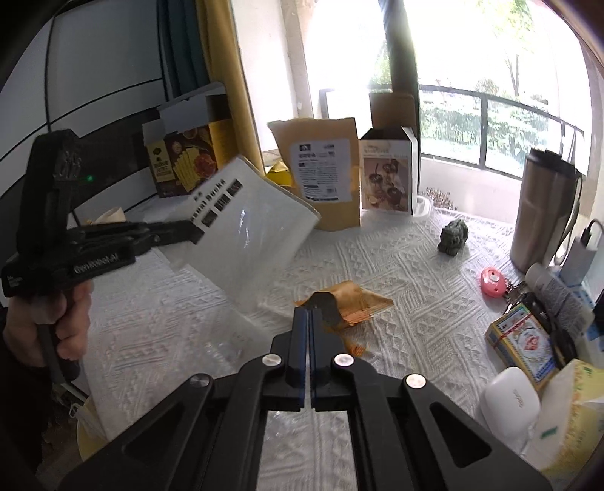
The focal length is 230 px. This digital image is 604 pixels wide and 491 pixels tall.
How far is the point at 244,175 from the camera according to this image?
20.7 cm

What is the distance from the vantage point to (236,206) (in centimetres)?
20.5

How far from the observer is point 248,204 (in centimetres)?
20.9

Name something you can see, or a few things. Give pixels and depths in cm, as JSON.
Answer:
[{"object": "orange snack wrapper", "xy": [345, 302], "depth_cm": 18.6}]

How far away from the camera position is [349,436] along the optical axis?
12.9cm

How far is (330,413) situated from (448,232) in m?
0.258

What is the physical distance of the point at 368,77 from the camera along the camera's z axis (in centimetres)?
161.8

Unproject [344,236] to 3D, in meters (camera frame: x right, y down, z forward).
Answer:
(0.062, -0.026, 0.361)

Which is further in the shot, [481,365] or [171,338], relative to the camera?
[171,338]

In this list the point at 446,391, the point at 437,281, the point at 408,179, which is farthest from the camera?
the point at 408,179

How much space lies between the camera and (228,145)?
0.633m

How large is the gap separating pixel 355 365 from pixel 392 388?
0.053 ft

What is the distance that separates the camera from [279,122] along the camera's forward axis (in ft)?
1.044

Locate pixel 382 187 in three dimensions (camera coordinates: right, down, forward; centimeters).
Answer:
(13.1, -11.1, 36.7)

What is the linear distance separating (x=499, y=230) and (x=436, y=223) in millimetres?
128

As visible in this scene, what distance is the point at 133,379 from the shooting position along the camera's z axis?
0.589 ft

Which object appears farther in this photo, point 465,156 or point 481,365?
point 465,156

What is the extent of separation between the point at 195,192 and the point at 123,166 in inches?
32.61
